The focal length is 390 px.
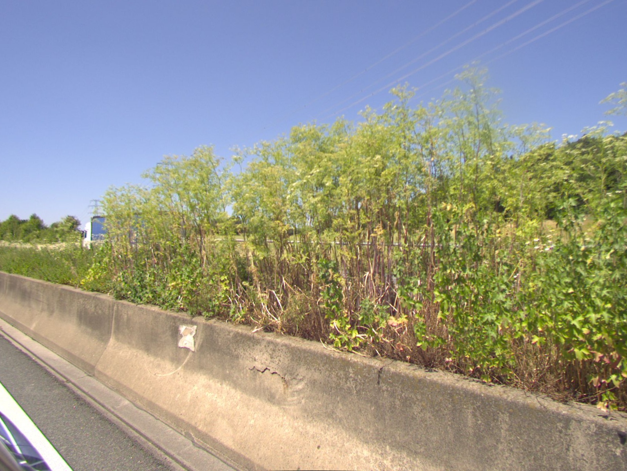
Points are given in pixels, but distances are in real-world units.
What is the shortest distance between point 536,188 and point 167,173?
4.05 metres

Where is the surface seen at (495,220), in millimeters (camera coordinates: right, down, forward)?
(1072, -86, 2298)

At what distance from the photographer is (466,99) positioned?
85.3 inches

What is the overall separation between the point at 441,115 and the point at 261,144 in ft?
5.73

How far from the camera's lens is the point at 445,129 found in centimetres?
276

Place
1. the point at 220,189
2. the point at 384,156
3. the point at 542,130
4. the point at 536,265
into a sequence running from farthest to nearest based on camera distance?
the point at 220,189
the point at 384,156
the point at 542,130
the point at 536,265

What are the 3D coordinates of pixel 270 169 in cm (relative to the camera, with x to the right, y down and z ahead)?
(-37, -55, 336)

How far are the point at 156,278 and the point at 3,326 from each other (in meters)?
4.61

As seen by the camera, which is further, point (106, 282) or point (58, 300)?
point (58, 300)

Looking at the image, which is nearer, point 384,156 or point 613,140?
point 613,140

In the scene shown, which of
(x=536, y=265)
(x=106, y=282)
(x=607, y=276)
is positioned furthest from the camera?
(x=106, y=282)

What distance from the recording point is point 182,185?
188 inches

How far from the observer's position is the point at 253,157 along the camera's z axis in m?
3.87

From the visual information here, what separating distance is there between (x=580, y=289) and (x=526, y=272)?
1.64ft

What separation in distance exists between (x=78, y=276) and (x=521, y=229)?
622 centimetres

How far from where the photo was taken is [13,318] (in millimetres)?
7293

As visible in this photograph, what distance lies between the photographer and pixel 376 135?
296cm

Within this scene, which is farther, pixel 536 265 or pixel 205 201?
pixel 205 201

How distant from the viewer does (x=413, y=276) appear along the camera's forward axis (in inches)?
138

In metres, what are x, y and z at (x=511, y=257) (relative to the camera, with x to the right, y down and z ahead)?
(1.03, 0.11, 2.03)

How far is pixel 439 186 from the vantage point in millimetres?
2947

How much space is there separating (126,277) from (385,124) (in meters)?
3.50

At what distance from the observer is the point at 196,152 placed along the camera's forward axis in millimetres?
4737
